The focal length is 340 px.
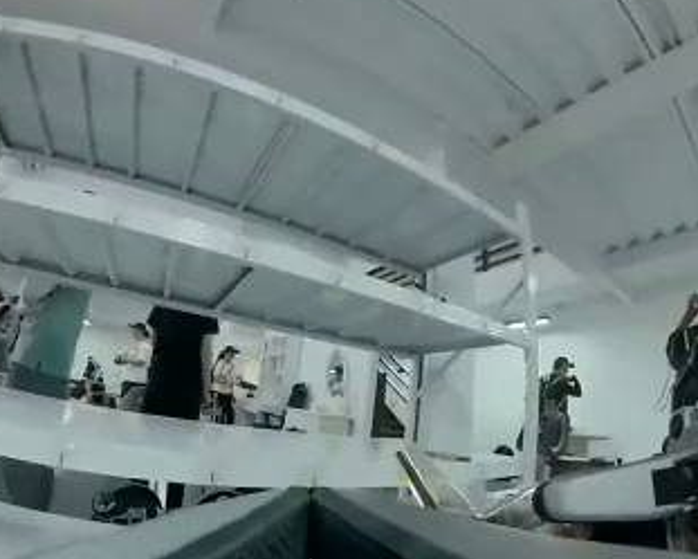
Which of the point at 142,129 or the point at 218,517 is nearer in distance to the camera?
the point at 218,517

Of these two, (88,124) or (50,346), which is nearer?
(88,124)

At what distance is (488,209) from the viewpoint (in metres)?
1.192

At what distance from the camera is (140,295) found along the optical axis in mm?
1011

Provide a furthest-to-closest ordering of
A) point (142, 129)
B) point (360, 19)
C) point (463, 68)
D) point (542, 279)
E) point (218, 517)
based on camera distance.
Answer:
point (542, 279), point (463, 68), point (360, 19), point (142, 129), point (218, 517)

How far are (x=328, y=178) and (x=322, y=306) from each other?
424 millimetres

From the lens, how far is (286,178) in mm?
1122

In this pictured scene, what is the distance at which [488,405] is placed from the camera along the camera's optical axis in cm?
490.8

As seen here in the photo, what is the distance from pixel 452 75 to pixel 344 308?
1.591 m

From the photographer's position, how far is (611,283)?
3415 mm

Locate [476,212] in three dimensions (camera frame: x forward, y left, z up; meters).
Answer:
(1.181, -0.452, 0.242)

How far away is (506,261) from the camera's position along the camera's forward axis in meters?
4.507

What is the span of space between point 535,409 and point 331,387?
132.27 inches

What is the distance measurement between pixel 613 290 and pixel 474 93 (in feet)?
10.179

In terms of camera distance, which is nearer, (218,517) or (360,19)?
(218,517)

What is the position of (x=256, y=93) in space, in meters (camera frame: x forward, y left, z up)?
(0.769, 0.214, 0.462)

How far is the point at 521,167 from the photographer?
7.090 feet

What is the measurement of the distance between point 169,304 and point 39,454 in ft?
2.480

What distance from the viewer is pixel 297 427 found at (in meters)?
3.926

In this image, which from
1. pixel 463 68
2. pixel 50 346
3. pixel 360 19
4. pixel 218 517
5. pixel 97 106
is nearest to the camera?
pixel 218 517

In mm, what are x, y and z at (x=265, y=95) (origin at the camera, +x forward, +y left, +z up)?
(780, 194, 459)

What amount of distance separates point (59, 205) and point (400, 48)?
1800mm

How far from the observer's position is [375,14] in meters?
1.499
